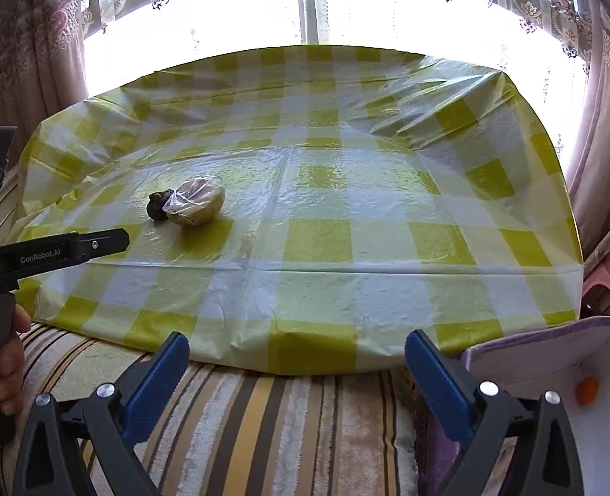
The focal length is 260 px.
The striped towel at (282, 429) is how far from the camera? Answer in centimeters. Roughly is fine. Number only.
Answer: 12
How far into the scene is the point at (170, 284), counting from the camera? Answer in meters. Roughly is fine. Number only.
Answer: 0.20
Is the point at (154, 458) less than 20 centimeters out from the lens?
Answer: yep
